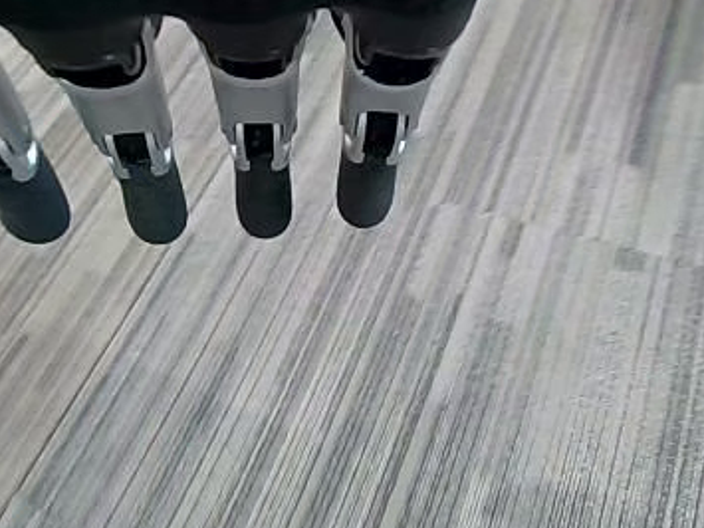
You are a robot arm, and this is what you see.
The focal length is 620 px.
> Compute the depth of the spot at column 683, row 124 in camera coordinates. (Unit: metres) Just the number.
0.654
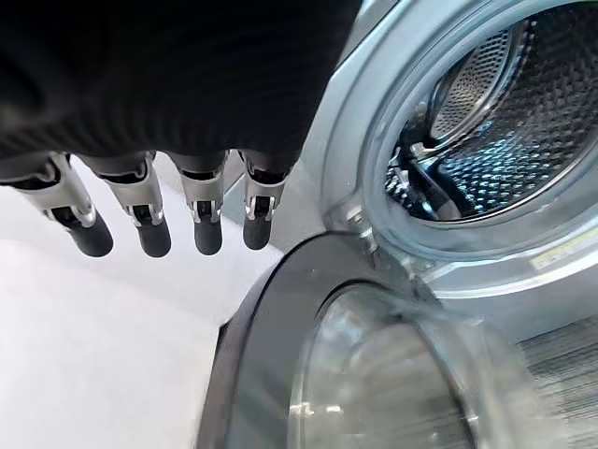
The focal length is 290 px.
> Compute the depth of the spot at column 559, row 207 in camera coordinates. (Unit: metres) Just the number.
0.406
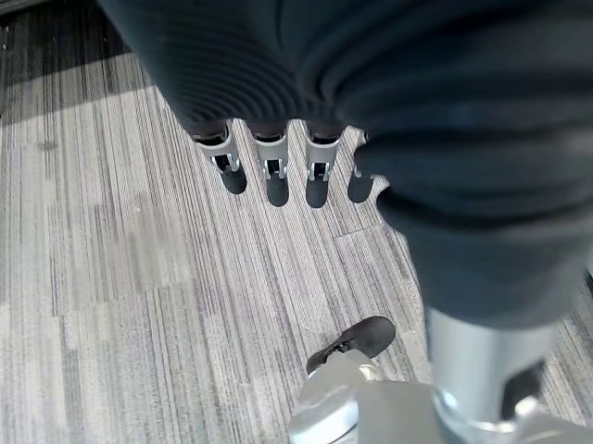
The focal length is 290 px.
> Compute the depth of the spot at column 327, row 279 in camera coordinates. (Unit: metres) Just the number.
0.643
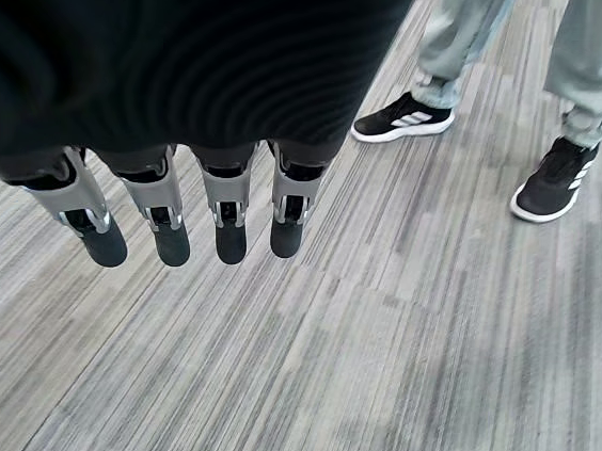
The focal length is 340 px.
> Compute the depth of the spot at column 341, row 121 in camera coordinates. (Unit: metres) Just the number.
0.069
